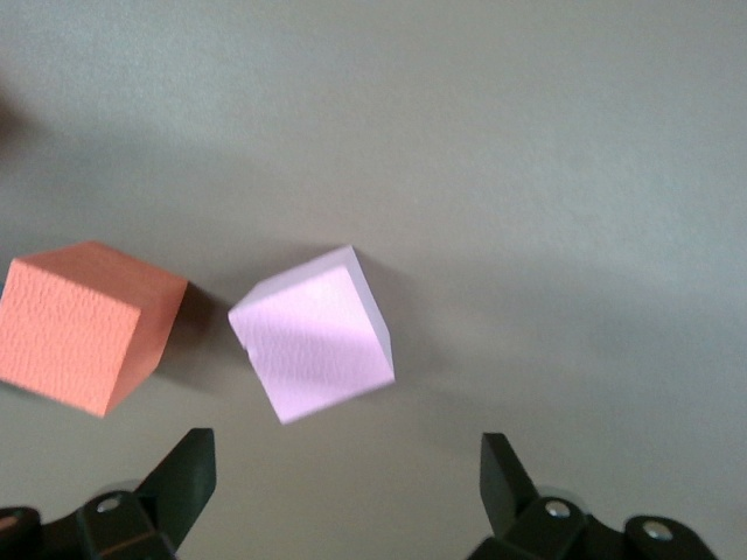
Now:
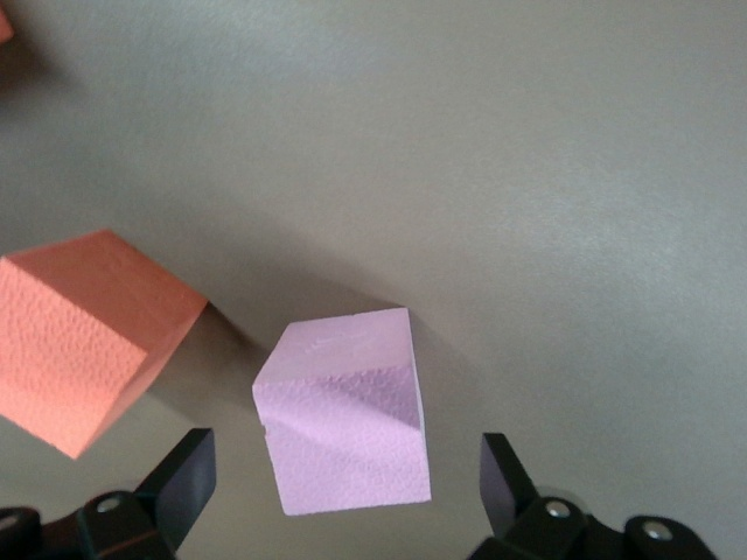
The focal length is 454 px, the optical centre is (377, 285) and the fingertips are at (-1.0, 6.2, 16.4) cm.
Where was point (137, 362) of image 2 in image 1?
[134, 319]
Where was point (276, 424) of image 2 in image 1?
[253, 339]
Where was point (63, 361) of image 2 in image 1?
[77, 333]
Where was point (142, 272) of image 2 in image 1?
[128, 264]
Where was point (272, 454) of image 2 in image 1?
[259, 371]
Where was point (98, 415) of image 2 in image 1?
[113, 373]
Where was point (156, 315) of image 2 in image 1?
[145, 289]
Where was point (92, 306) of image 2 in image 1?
[91, 283]
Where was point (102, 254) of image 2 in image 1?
[92, 255]
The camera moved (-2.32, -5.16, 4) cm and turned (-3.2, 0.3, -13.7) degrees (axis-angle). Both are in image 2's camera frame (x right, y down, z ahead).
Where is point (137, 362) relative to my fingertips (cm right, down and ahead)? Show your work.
In image 1: (134, 319)
Lens distortion: small
Without the rotation = (134, 319) rotated by (3.2, -0.3, 13.7) degrees = (133, 235)
Disparity in y = 235 - 362 = -127 px
Pixels from centre = 235 - 285 = -50 px
Depth = (focal length × move down - pixels from centre × move ahead) / disparity = (454 × (-5.16) - (-50) × 4) / (-127) = (-2342.64 - (-200)) / (-127) = -2142.64 / (-127) = 16.9 cm
Right of the camera = (x - centre x) × depth / focal length = (137 - 377) × 16.9 / 454 = -8.9 cm
Down from the camera = (y - centre y) × depth / focal length = (362 - 285) × 16.9 / 454 = 2.9 cm
From the fingertips = (right, down, depth) - fingertips = (-8.9, 2.9, 16.9) - (-1.0, 6.2, 16.4) = (-7.9, -3.3, 0.5) cm
Between the fingers? no
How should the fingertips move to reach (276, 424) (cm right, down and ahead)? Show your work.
In image 1: (253, 339)
Lens distortion: small
Without the rotation = (253, 339) rotated by (3.2, -0.3, 13.7) degrees = (245, 283)
Disparity in y = 283 - 424 = -141 px
Pixels from centre = 283 - 285 = -2 px
Depth = (focal length × move down - pixels from centre × move ahead) / disparity = (454 × (-5.16) - (-2) × 4) / (-141) = (-2342.64 - (-8)) / (-141) = -2334.64 / (-141) = 16.6 cm
Right of the camera = (x - centre x) × depth / focal length = (276 - 377) × 16.6 / 454 = -3.7 cm
Down from the camera = (y - centre y) × depth / focal length = (424 - 285) × 16.6 / 454 = 5.1 cm
From the fingertips = (right, down, depth) - fingertips = (-3.7, 5.1, 16.6) - (-1.0, 6.2, 16.4) = (-2.7, -1.1, 0.2) cm
Between the fingers? maybe
